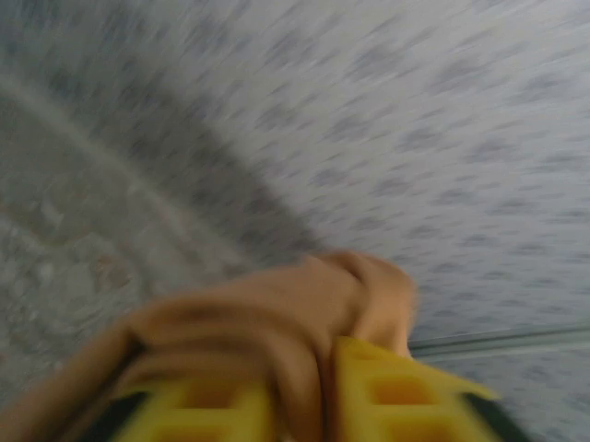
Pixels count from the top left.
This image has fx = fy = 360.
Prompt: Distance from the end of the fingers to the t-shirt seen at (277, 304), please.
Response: 16 mm.

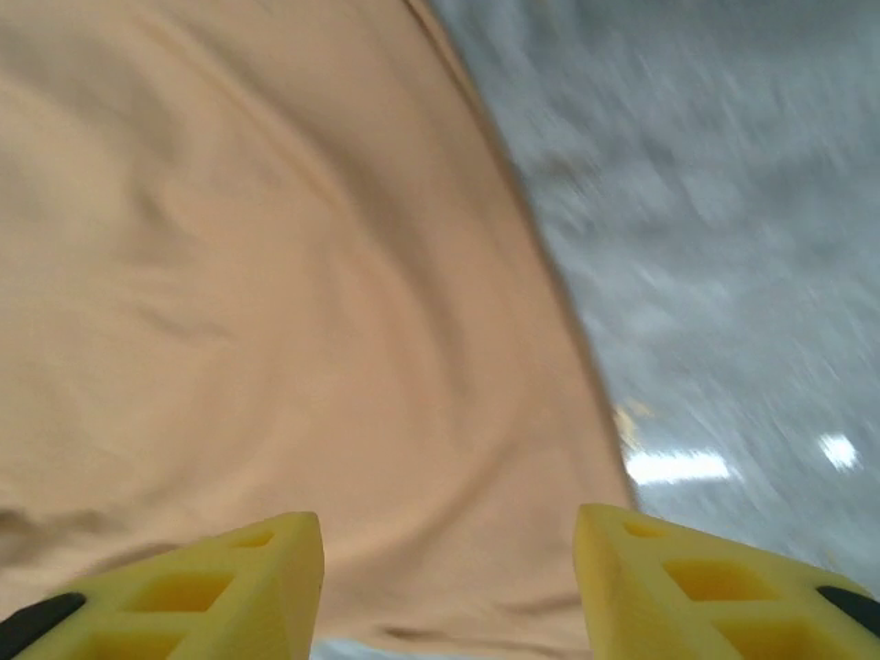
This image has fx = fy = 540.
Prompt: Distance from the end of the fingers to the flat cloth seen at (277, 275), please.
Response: 129 mm.

